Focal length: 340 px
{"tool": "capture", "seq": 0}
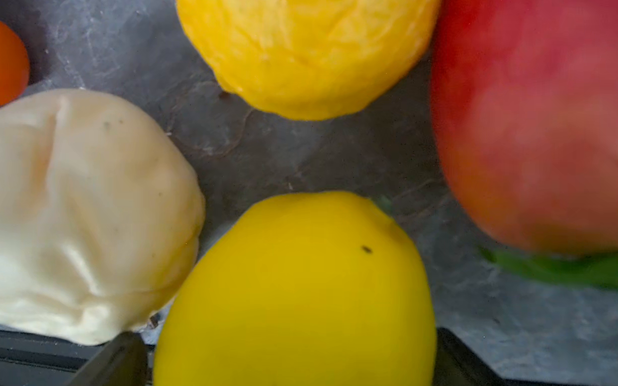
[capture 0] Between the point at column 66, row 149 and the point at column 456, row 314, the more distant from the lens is the point at column 456, row 314.
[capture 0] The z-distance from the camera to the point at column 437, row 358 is 4 inches.
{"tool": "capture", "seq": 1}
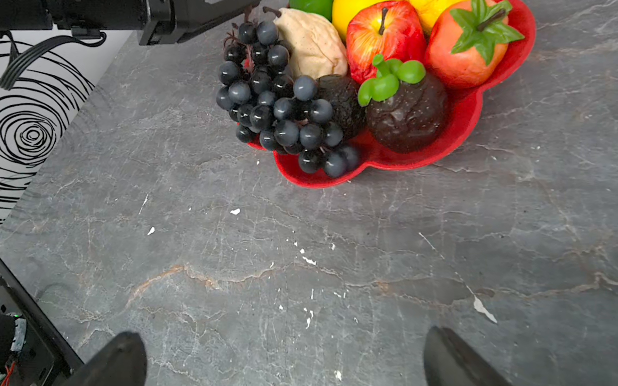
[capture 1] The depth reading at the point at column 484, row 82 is 9 inches.
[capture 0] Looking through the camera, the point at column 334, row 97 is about 2 inches away.
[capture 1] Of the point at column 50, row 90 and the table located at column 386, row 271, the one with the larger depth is the point at column 50, row 90.
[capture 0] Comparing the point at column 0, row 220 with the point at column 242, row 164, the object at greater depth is the point at column 242, row 164.
